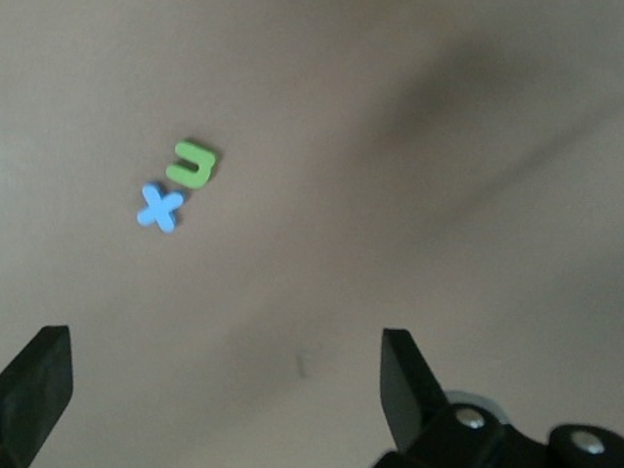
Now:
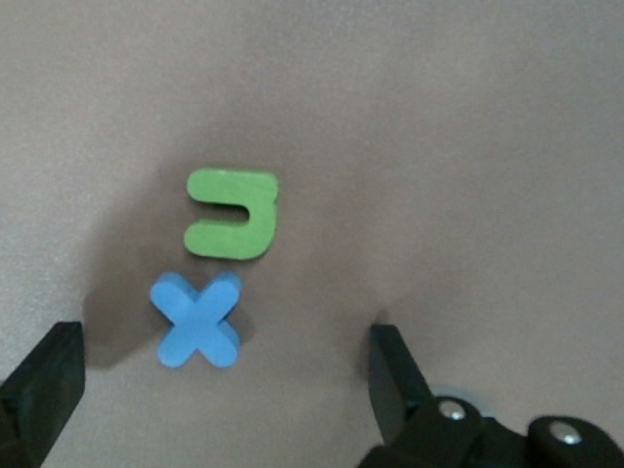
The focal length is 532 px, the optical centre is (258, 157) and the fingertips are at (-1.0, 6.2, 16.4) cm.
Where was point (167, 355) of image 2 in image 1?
[142, 219]
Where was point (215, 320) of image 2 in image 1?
[168, 210]
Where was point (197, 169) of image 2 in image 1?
[181, 141]
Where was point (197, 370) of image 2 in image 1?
[154, 231]
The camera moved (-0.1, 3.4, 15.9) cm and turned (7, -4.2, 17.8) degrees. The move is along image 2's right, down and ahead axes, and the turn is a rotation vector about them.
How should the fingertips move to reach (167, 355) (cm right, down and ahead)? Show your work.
Same point in image 1: (142, 219)
Lens distortion: small
Without the rotation = (142, 219) rotated by (-7, 4.2, -17.8) degrees = (214, 311)
Parallax in x = 214 - 167 = 47 px
Pixels from centre = 214 - 258 = -44 px
Depth = (focal length * move right - pixels from centre * move ahead) / parallax = (532 * (-0.1) - (-44) * 15.9) / 47 = (-53.2 - (-699.6)) / 47 = 646.4 / 47 = 13.8 cm
Right of the camera = (x - centre x) * depth / focal length = (167 - 258) * 13.8 / 532 = -2.4 cm
Down from the camera = (y - centre y) * depth / focal length = (355 - 157) * 13.8 / 532 = 5.1 cm
From the fingertips = (right, down, depth) - fingertips = (-2.4, 5.1, 13.8) - (-1.0, 6.2, 16.4) = (-1.4, -1.1, -2.6) cm
Between the fingers? maybe
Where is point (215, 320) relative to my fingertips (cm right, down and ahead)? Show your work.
Same point in image 1: (168, 210)
Lens distortion: small
Without the rotation = (168, 210) rotated by (-7, 4.2, -17.8) degrees = (236, 295)
Parallax in y = 295 - 320 = -25 px
Pixels from centre = 295 - 157 = 138 px
Depth = (focal length * move down - pixels from centre * move ahead) / parallax = (532 * 3.4 - 138 * 15.9) / (-25) = (1808.8 - 2194.2) / (-25) = -385.4 / (-25) = 15.4 cm
Right of the camera = (x - centre x) * depth / focal length = (215 - 258) * 15.4 / 532 = -1.2 cm
Down from the camera = (y - centre y) * depth / focal length = (320 - 157) * 15.4 / 532 = 4.7 cm
From the fingertips = (right, down, depth) - fingertips = (-1.2, 4.7, 15.4) - (-1.0, 6.2, 16.4) = (-0.2, -1.5, -1.0) cm
Between the fingers? maybe
